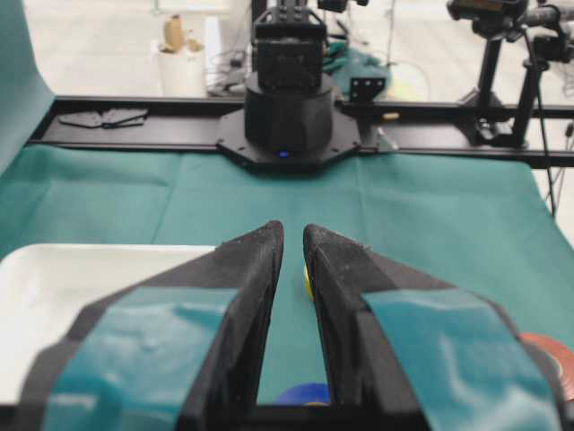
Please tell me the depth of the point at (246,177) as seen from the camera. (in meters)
0.767
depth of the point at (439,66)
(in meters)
3.913
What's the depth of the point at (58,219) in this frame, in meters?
0.670
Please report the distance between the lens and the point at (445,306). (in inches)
3.4
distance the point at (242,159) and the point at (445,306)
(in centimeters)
71.7
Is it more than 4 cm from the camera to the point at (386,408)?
Yes
